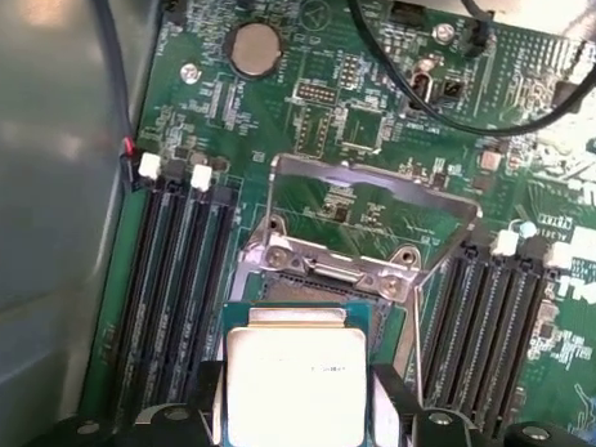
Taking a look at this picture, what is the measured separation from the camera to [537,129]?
19.5 cm

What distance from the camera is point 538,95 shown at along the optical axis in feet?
0.677

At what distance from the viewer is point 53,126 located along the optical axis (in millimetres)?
146

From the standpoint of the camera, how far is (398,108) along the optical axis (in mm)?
207

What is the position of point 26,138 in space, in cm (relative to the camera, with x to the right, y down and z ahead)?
(-7.4, -2.3, 13.3)

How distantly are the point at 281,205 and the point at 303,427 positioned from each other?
95 mm

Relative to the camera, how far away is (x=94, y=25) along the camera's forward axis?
0.157m

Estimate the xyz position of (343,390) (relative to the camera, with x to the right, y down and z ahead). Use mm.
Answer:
(12, 47, 142)

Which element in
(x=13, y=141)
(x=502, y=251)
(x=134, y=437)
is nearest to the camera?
(x=134, y=437)

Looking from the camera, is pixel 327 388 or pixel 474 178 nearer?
pixel 327 388

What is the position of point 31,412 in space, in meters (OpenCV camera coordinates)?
(-0.098, 0.070, 0.178)

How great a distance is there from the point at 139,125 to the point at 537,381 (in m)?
0.196

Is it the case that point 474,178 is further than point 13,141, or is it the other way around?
point 474,178

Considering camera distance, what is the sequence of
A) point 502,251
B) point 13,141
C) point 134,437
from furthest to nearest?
point 502,251 > point 13,141 > point 134,437

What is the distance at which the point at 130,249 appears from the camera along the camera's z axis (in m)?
0.210

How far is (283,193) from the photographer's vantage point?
210 millimetres

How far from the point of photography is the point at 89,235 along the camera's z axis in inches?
7.49

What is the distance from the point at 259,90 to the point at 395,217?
2.98 inches

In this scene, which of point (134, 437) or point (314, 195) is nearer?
point (134, 437)

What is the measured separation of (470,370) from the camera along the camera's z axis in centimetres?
20.8

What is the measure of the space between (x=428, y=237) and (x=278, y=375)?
97mm

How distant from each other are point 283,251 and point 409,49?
95 mm

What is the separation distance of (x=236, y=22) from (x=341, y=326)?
132 millimetres
